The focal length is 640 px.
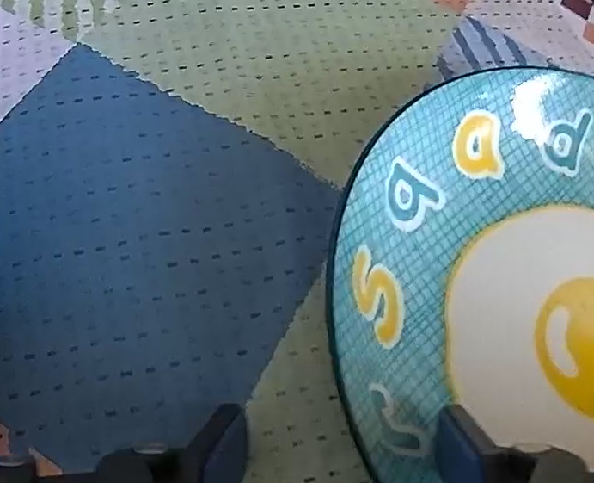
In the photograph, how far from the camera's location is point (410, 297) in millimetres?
189

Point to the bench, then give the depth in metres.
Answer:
[192, 152], 0.218 metres

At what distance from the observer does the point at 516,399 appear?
0.181 meters

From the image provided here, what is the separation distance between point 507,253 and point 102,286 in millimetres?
131

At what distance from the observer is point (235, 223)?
206 mm

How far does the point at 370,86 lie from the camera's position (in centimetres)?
24.7

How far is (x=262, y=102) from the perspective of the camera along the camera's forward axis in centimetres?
23.1

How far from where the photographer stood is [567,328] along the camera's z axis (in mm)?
196

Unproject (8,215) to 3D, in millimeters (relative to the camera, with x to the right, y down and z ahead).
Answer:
(-95, -9, 196)

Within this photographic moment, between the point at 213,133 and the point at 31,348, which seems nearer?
the point at 31,348

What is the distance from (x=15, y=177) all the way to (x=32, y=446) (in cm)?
9.1

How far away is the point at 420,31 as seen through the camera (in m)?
0.270

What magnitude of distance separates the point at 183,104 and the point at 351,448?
0.134 metres

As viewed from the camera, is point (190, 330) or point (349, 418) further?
point (190, 330)

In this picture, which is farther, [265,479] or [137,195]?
[137,195]

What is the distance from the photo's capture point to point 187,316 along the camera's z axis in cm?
18.8

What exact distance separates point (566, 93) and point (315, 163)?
9.8cm

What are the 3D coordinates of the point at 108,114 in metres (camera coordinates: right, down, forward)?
(-0.067, -0.045, 0.220)
